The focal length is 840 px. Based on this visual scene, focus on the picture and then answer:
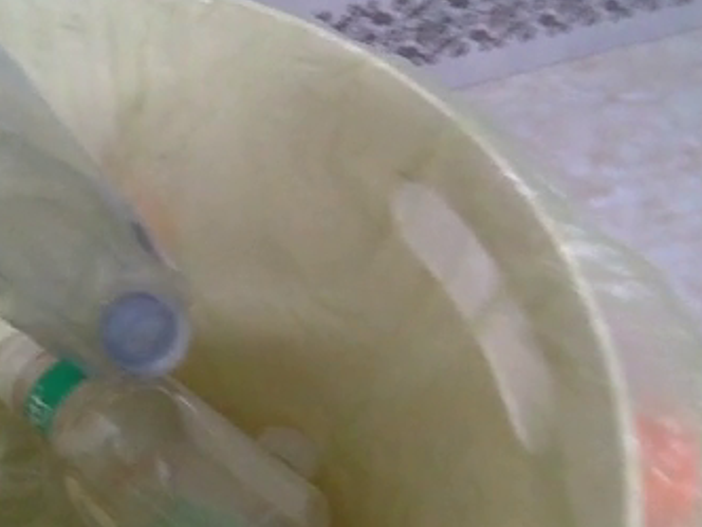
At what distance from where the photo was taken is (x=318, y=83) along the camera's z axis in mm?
246

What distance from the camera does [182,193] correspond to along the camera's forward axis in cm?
30.1

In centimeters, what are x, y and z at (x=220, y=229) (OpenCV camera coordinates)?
(-4.9, -1.3, 31.0)

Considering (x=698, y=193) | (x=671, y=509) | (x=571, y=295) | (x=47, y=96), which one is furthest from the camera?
(x=698, y=193)

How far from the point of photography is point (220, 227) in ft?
1.01

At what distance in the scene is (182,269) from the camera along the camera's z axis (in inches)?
13.08

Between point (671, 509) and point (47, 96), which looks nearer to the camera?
point (671, 509)

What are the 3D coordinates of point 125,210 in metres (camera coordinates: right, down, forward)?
(-0.085, -0.020, 0.308)

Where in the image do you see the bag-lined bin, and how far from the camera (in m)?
[561, 341], 0.202 m

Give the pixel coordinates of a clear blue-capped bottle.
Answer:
(11, 202)

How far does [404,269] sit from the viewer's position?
0.876ft

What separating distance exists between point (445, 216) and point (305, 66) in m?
0.06

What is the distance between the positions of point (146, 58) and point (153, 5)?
0.065 ft

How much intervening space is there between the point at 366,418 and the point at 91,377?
0.12 meters

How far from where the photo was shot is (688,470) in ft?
0.58

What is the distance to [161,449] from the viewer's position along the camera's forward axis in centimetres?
31.7

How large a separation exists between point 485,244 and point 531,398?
42mm

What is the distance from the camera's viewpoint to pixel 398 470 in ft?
1.06

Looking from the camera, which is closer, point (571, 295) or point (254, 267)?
point (571, 295)
